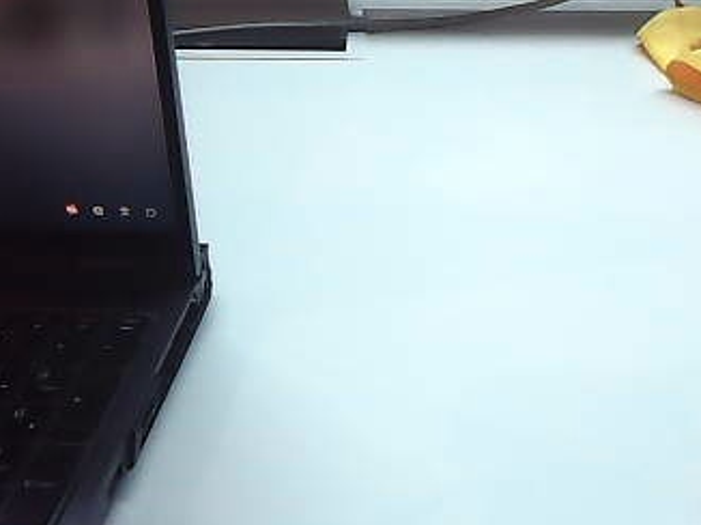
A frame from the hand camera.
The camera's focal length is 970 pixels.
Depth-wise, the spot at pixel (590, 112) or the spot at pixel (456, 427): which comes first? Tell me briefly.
Going with the spot at pixel (456, 427).
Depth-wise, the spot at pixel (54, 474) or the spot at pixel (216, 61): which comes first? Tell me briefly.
Going with the spot at pixel (54, 474).
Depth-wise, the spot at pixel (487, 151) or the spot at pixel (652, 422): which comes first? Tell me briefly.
Going with the spot at pixel (652, 422).
